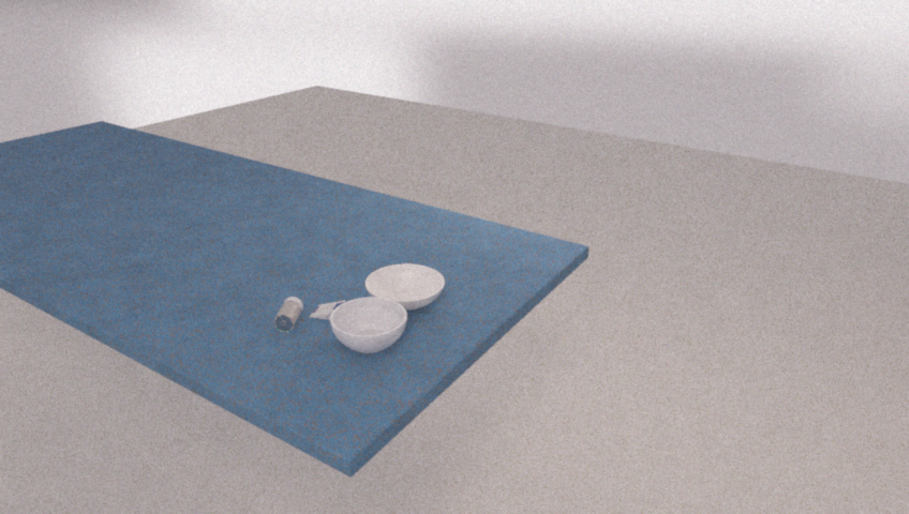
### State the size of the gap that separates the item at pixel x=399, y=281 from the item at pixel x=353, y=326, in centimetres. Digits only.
1.2

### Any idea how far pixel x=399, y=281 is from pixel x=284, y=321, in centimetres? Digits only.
23.8

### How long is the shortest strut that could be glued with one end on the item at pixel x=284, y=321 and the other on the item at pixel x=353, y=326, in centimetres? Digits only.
7.3

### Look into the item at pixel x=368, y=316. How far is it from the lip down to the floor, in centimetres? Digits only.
4.6

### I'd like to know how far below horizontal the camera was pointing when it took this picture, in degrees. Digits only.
26

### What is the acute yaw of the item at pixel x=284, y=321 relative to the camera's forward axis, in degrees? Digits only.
2

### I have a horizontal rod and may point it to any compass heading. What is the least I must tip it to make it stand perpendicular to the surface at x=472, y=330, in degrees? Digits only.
90

